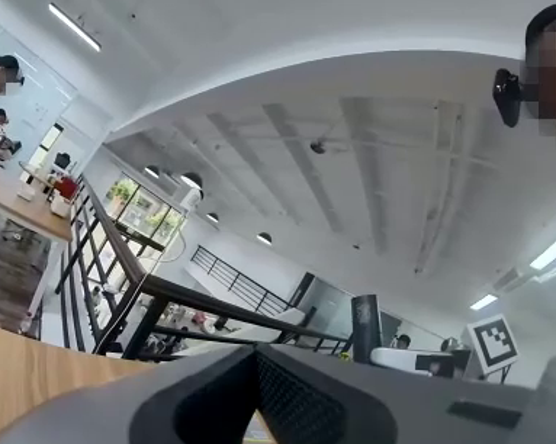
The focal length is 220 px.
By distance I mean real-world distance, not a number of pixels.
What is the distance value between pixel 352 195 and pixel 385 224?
3.098 feet

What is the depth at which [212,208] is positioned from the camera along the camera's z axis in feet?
23.886

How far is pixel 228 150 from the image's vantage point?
15.655ft

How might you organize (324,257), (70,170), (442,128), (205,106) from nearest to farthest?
(205,106) → (442,128) → (70,170) → (324,257)

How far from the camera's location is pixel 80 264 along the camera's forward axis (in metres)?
1.253

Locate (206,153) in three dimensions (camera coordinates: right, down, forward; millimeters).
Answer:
(-1723, -1728, 5117)

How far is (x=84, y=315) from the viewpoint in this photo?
0.921 metres

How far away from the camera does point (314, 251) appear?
6.224 m

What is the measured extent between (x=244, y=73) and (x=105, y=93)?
4.074 meters

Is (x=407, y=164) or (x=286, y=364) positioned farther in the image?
(x=407, y=164)

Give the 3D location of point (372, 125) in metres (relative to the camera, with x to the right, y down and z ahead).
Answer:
(1.221, -1.234, 2.647)

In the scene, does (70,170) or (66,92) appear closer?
(66,92)

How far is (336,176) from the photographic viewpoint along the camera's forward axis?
3.970 meters

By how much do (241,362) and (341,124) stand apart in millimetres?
3249

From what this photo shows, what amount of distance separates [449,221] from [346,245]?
3.221m

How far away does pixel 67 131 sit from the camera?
3.040 meters

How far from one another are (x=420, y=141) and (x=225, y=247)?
19.972ft

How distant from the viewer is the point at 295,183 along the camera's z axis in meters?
4.856

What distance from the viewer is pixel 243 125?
397.6 centimetres

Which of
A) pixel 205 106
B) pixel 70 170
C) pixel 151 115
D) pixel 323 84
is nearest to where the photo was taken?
pixel 323 84

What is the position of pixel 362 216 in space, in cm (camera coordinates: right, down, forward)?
(179.7, -11.6, 461.5)

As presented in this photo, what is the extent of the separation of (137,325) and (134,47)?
15.136 feet
